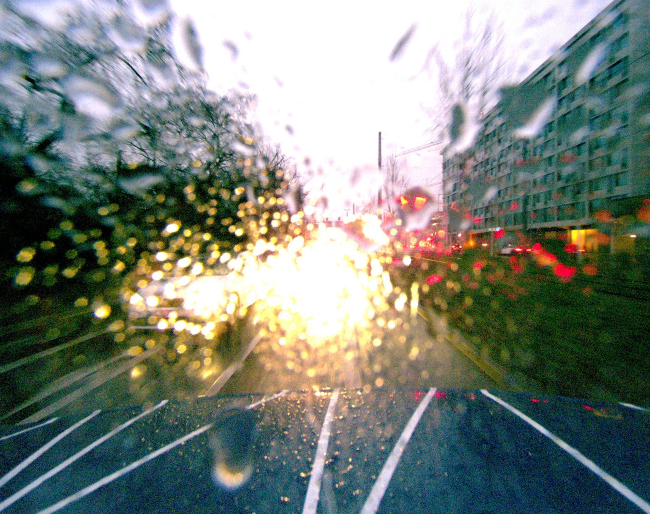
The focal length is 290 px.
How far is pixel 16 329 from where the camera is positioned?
20.9 ft

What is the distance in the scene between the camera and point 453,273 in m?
13.7

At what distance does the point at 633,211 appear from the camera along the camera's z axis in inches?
1162

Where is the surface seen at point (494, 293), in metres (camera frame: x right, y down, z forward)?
(5.18, 1.09, 8.57)

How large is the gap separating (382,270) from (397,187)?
194 inches

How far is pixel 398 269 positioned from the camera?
15393mm

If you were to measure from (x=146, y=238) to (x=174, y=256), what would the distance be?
382cm

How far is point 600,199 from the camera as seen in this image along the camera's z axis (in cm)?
3639

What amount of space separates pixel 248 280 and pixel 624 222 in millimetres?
50210

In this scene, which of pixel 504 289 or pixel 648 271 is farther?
pixel 648 271

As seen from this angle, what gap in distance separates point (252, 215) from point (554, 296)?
949 inches

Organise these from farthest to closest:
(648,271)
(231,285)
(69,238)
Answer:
(648,271) → (69,238) → (231,285)

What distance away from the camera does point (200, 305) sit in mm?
5157

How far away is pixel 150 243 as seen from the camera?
16003mm

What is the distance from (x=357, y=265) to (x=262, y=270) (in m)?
7.45

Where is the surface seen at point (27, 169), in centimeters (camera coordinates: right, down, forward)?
(-1178, -348, 1181)

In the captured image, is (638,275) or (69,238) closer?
(69,238)

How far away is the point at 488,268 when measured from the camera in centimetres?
1569

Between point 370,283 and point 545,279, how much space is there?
697 centimetres

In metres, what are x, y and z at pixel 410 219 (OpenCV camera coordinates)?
(17.28, -7.51, 56.54)

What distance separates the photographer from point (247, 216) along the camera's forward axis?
91.6ft

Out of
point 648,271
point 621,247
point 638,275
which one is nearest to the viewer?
point 638,275

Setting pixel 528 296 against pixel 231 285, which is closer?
pixel 231 285
